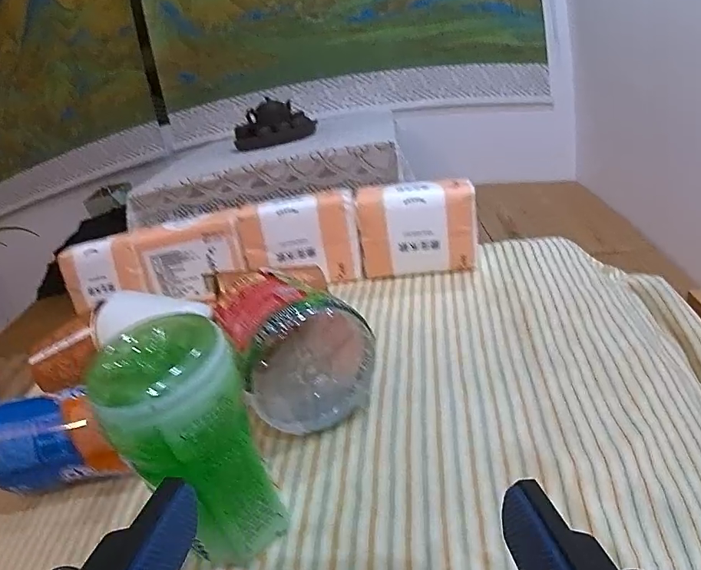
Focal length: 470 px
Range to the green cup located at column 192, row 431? ~0.170 m
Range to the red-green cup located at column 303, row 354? ~0.267 m
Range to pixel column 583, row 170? ~1.685 m
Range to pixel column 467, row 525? ~0.215 m
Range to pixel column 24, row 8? ~1.481 m
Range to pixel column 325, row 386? ~0.280 m
